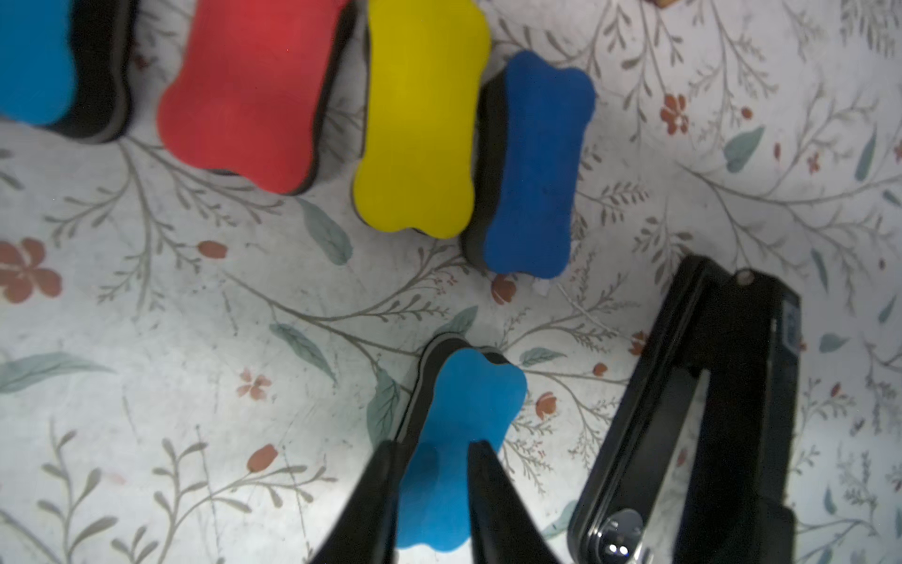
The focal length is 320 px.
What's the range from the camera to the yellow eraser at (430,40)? Somewhere near 9.7 centimetres.
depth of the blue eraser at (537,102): Estimated at 10.8 centimetres.
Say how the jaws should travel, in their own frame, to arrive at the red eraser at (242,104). Shift 5.2 centimetres left, 8.8 centimetres up and 3.1 centimetres forward.
